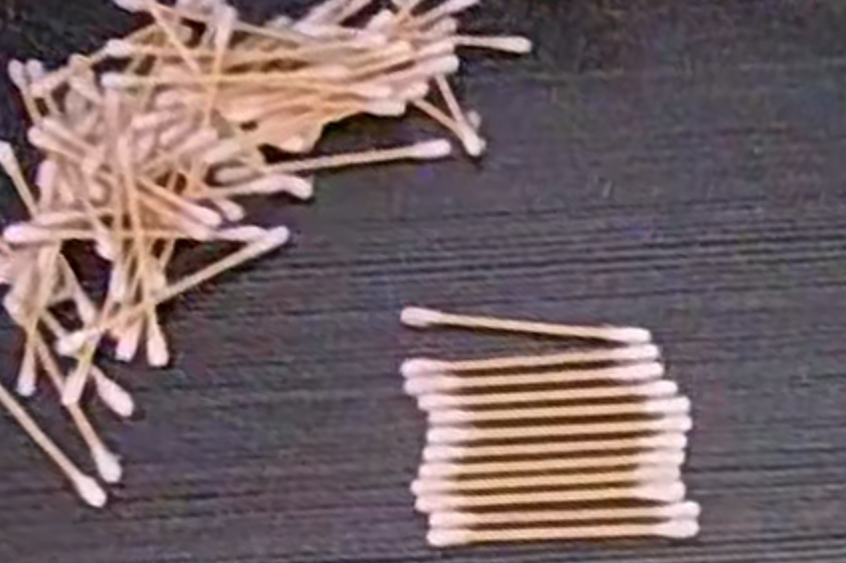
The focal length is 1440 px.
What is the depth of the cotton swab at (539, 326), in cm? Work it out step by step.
Edges: (399, 316), (651, 339)
Physical size ~ 7.1 cm
Apparent size = sqrt((651 - 399)**2 + (339 - 316)**2) = 253 px
Depth = focal length * physical size / apparent size = 1440 * 7.1 / 253 = 40.4 cm
